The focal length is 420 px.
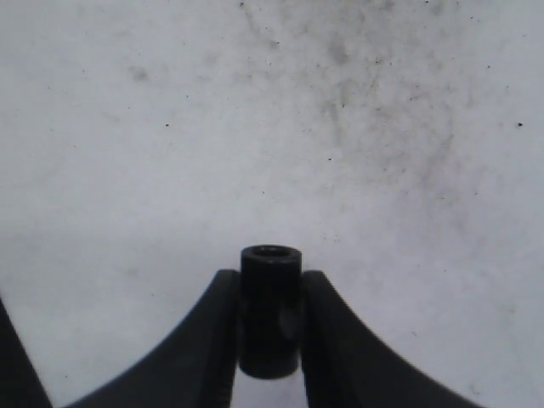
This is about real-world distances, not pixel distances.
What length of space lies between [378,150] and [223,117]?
0.11m

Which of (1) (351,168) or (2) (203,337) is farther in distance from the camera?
(1) (351,168)

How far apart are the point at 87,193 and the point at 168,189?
1.84 inches

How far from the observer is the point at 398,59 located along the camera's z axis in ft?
0.99

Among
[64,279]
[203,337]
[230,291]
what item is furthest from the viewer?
[64,279]

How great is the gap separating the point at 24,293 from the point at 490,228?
314 mm

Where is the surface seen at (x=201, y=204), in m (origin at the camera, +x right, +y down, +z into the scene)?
(-0.045, 0.012, 0.264)

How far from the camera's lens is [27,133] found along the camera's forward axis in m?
0.24

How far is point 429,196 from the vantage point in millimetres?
302

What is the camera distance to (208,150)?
26.7 centimetres

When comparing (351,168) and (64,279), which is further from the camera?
(351,168)

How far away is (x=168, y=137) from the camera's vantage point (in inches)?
10.29

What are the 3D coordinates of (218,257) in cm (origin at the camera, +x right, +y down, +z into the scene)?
(-3.5, 4.6, 26.5)

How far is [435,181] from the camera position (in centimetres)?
30.4

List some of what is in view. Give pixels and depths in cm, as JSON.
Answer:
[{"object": "short black sleeve", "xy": [270, 320], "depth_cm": 10.6}]

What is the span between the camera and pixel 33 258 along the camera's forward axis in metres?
0.24

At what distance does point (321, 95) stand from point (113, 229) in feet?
0.53

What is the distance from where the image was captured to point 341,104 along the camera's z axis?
0.29 metres
